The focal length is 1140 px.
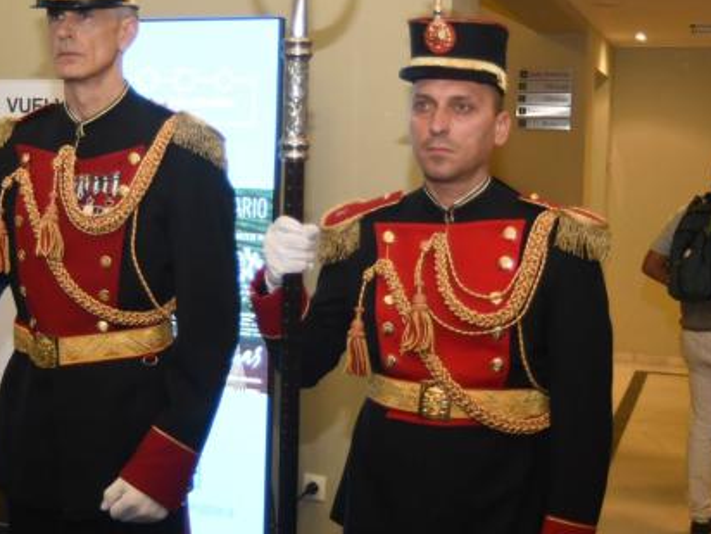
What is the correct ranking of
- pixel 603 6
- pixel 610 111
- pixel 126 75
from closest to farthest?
pixel 126 75
pixel 603 6
pixel 610 111

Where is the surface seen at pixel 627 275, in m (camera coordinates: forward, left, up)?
(8.86, -2.05, -0.06)

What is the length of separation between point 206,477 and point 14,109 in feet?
4.05

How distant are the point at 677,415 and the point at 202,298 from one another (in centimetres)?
562

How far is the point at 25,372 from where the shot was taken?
201 centimetres

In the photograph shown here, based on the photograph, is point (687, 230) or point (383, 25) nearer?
point (383, 25)

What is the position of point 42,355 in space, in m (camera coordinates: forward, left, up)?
(1.97, 0.54, -0.15)

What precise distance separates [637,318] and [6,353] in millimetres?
6251

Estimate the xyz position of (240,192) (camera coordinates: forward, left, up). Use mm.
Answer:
(3207, 324, 209)

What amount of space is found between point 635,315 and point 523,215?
282 inches

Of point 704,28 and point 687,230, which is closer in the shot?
point 687,230

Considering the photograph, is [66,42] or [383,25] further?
[383,25]

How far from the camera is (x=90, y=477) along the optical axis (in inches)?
75.0

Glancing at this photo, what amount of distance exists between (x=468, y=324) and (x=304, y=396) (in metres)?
1.75

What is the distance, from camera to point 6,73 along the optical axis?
3.74 m

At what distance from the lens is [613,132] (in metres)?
8.94

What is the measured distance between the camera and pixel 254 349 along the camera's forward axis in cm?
323

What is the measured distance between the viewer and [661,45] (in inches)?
342

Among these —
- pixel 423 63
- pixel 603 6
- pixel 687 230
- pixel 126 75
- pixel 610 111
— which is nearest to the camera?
pixel 423 63

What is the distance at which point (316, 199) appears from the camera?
11.4 ft

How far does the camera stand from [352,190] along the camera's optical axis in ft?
11.3

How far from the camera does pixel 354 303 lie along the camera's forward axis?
2.05 meters

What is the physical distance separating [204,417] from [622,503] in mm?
3580
